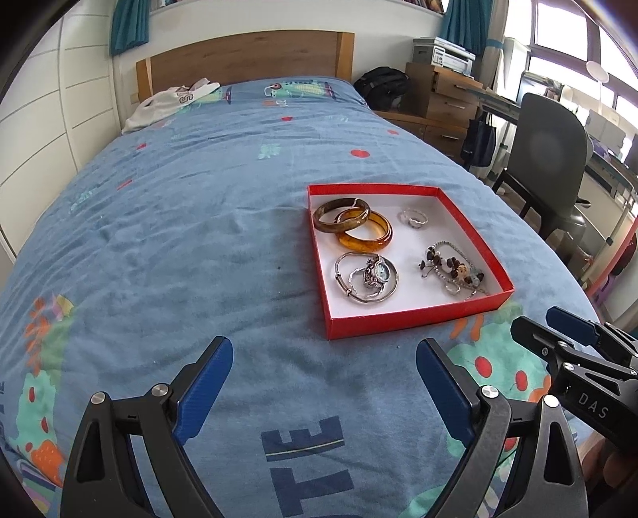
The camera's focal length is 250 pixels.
Q: distance from camera to the spot at <165, 376>?
A: 0.172 metres.
Q: Depth reading at the spot at <288, 91>?
A: 1.044 metres.
Q: How far off is the spot at <146, 99> from whoever took this picture?
A: 1.084 metres.
Q: depth from camera for the spot at <201, 459>
A: 0.130 metres.
Q: Compute the depth of the spot at <245, 98> in camera coordinates.
A: 1.010 metres.
Q: Please estimate how far the spot at <201, 459> lies from the spot at <375, 469>.
A: 0.132 metres.
Q: Guess how far the spot at <375, 469> is from the lens.
A: 0.135 metres.
Q: What's the range from the camera to the spot at <358, 399>?
A: 0.175 metres.
